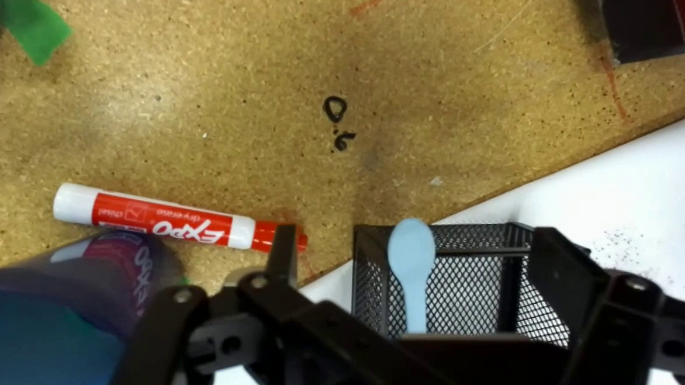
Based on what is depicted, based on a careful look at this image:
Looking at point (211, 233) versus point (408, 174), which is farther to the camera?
point (408, 174)

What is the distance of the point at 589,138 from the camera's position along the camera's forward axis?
0.264 meters

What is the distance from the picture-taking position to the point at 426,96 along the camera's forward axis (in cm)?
23.7

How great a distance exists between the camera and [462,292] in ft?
0.835

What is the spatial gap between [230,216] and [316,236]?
0.049m

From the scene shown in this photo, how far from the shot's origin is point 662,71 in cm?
26.8

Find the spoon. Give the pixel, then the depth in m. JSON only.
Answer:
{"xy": [411, 256], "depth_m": 0.162}

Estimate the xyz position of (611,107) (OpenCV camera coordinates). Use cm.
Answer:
(16.4, -5.2, 26.4)

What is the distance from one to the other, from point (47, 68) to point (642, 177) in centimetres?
33.8

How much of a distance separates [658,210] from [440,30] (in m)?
0.188

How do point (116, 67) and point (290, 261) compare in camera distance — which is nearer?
point (290, 261)

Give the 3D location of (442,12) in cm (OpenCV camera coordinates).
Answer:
(5.4, -9.8, 23.2)

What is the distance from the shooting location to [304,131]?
225 mm

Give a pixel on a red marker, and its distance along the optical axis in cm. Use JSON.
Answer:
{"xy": [167, 217], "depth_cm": 20.1}

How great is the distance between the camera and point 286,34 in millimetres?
216

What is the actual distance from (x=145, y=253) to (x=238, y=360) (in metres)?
0.097

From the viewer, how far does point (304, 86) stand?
0.222 metres

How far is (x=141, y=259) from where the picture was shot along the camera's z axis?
18.2 centimetres

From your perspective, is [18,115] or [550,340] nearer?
[18,115]
